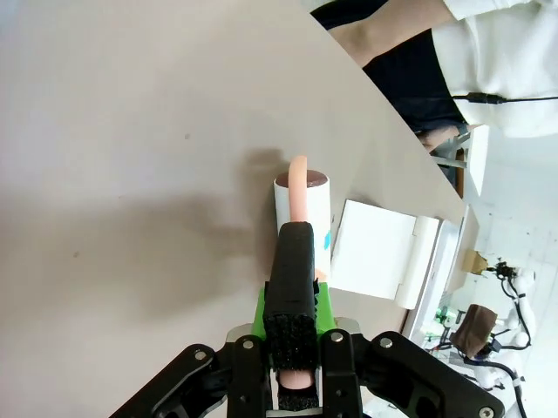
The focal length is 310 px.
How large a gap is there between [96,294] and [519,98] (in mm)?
648

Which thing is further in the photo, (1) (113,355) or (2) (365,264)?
(2) (365,264)

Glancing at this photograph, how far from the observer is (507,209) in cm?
335.7

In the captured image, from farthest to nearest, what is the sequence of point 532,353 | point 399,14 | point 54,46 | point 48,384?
point 532,353
point 399,14
point 48,384
point 54,46

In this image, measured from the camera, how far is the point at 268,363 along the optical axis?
0.352 feet

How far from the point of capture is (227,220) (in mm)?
227

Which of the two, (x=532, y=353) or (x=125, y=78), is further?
(x=532, y=353)

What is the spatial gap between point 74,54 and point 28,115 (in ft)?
0.127

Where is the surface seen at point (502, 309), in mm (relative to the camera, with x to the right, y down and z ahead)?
(2493, 965, 2927)

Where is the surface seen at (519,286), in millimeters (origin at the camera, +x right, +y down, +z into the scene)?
(1703, 441, 1823)

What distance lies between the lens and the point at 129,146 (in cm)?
15.8

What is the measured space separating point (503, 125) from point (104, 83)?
653 mm

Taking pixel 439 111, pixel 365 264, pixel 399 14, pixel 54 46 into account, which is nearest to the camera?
pixel 54 46

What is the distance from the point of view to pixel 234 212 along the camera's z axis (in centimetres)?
23.0

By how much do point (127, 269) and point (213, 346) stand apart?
0.108 metres

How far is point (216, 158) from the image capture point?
20.6 cm

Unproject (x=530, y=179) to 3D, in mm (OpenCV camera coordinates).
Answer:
(3137, -584, 3144)

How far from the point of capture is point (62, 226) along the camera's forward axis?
138 mm

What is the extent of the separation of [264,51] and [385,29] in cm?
35.3

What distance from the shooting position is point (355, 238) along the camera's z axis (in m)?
0.351

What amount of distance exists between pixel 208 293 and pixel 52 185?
0.137 m

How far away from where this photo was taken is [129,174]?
0.532ft

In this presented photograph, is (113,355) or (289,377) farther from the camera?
(113,355)
